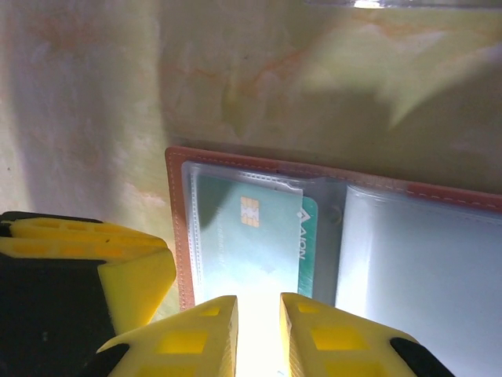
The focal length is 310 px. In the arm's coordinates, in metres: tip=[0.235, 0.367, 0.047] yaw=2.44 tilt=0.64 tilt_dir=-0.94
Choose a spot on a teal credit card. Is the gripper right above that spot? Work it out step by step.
Teal credit card: pixel (243, 236)
Spot straight below the gripper: (300, 269)
Gap right in the picture ≈ -0.026 m
Gap up in the picture ≈ 0.006 m
Picture right, in the arm's axes = (cos(yaw), sin(yaw)) = (cos(2.44), sin(2.44)) = (-0.764, 0.645)
Picture up, in the arm's axes = (-sin(yaw), cos(yaw)) = (-0.645, -0.764)
Move = gap right × picture right + gap up × picture up = -0.026 × (-0.764, 0.645) + 0.006 × (-0.645, -0.764) = (0.016, -0.021) m
Goal = tip + move = (0.235, 0.367) + (0.016, -0.021) = (0.251, 0.346) m
Distance to move = √(0.016² + (-0.021)²) = 0.026 m
Lined up (within 0.02 m)? 0.026 ≥ 0.02, so no
